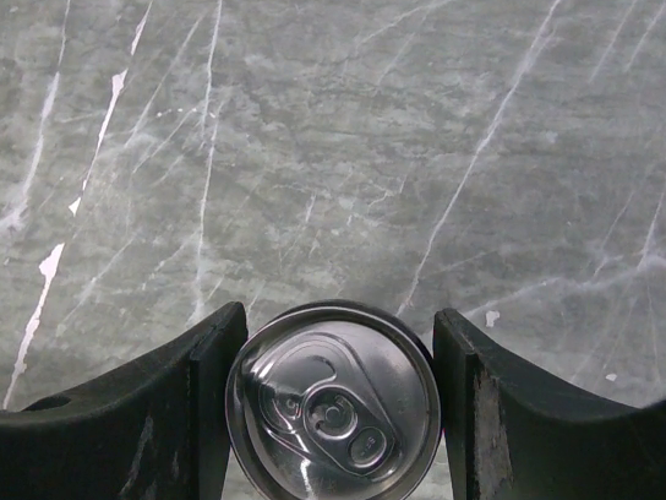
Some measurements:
Estimate the distance that separates point <497, 6> and point <233, 384>. (in inches) Number only.
12.0

Guess how far point <589, 308> is from the lens. (in inches) Number only.
10.8

Estimate depth: point <31, 472>. (in inches) Number only.
2.1

Estimate the real-world distance between point <589, 308> and point <344, 132>. (in inches) Number only.
7.2

Distance from camera: which is greater, point <48, 210> or point <233, 384>?
point <48, 210>

Could you estimate how far point <344, 132> is from the camera? (in inches) Number only.
11.9

Point <168, 63>: less than 20 inches from camera? Reply YES or NO.
YES

